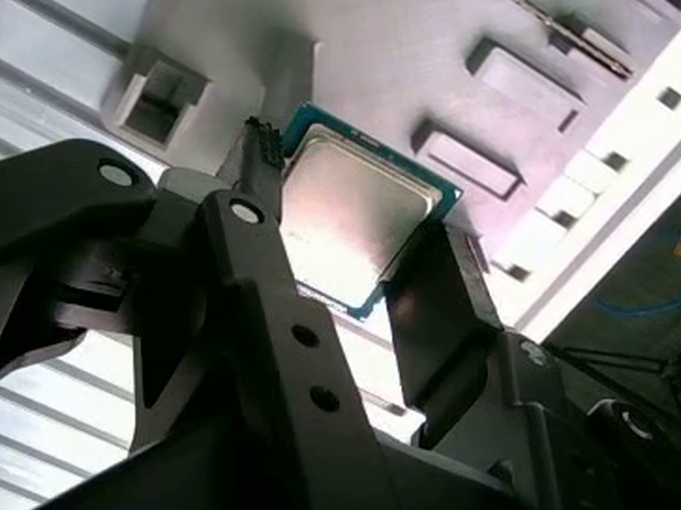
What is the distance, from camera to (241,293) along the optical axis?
95 millimetres

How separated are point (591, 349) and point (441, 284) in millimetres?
1450

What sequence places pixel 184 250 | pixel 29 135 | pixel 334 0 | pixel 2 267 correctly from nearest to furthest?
pixel 2 267
pixel 184 250
pixel 334 0
pixel 29 135

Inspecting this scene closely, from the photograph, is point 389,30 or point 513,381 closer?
point 513,381

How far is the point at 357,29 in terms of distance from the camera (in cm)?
35.1

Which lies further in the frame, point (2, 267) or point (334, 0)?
point (334, 0)

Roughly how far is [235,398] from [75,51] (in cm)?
31.3

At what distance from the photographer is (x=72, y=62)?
0.359 m

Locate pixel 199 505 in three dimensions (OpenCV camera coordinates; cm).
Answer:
(-1.4, 2.5, 7.2)

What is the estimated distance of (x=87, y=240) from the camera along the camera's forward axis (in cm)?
10.3

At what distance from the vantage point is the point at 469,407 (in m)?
0.127

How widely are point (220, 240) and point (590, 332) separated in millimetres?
1489

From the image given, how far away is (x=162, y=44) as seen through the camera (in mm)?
351

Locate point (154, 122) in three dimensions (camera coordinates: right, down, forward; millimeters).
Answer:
(-87, -62, 344)

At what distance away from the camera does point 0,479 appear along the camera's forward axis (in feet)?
1.635

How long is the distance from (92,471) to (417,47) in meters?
0.351

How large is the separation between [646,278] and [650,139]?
3.724 ft

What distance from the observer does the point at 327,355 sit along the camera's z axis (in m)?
0.091

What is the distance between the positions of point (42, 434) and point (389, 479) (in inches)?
18.04

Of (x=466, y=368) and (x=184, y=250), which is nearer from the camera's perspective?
(x=184, y=250)

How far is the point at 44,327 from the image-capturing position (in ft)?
0.364

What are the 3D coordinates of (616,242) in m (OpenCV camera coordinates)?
(0.152, -0.007, 0.422)

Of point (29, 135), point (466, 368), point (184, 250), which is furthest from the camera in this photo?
point (29, 135)
